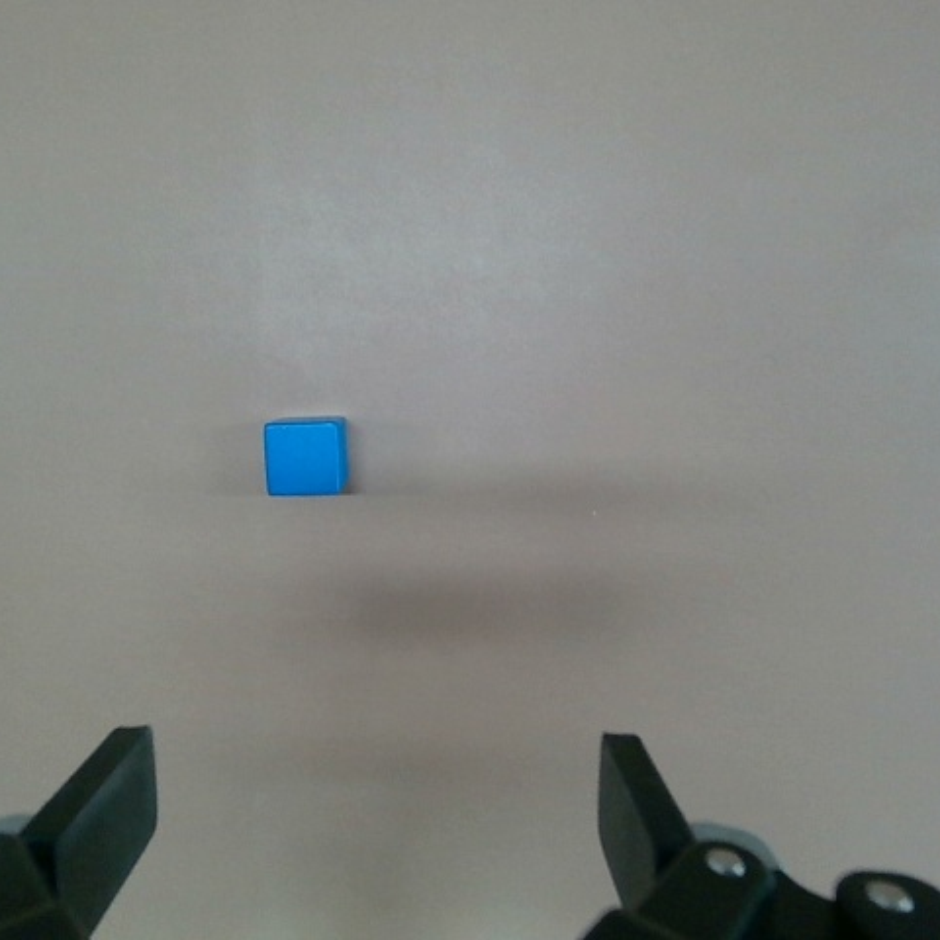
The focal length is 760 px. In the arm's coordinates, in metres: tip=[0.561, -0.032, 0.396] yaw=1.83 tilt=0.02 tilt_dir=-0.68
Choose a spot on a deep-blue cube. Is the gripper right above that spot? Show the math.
Deep-blue cube: pixel (308, 457)
Going straight down, the gripper lands at: (422, 485)
Error right in the picture ≈ -0.076 m
Error up in the picture ≈ 0.027 m
Picture right, in the arm's axes = (cos(yaw), sin(yaw)) = (cos(1.83), sin(1.83)) = (-0.256, 0.967)
Picture up, in the arm's axes = (-sin(yaw), cos(yaw)) = (-0.967, -0.256)
Move = error right * picture right + error up * picture up = -0.076 * (-0.256, 0.967) + 0.027 * (-0.967, -0.256) = (-0.007, -0.080) m
Goal = tip + move = (0.561, -0.032) + (-0.007, -0.080) = (0.554, -0.112) m
Distance to move = sqrt((-0.007)^2 + (-0.080)^2) = 0.080 m
Lined up (within 0.02 m)? 0.080 >= 0.02, so no
